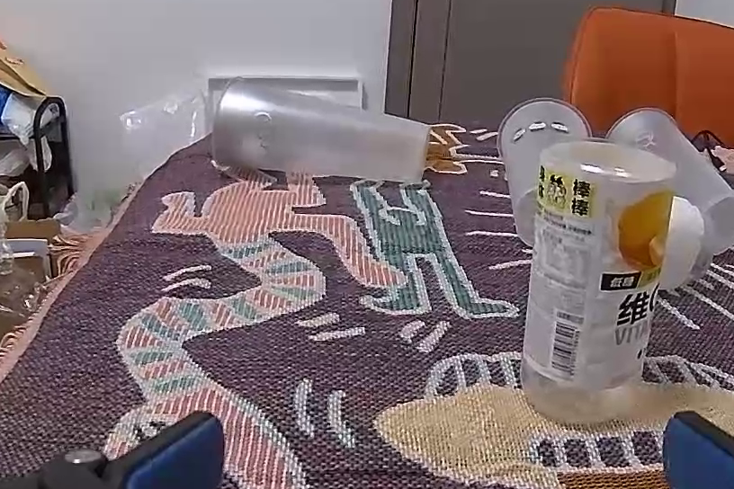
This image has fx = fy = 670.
The cup @ 265,126 less wide than 3 centimetres? (yes/no) No
Please tell me how long the cup @ 265,126 is. Give it in cm. Use a full sentence. The object referred to as the cup @ 265,126 is roughly 18.6 centimetres long.
From where this photo was taken, how far away is the patterned cloth @ 345,321 (cm)? Use a full sentence. The image puts the patterned cloth @ 345,321 at a depth of 38.1 centimetres.
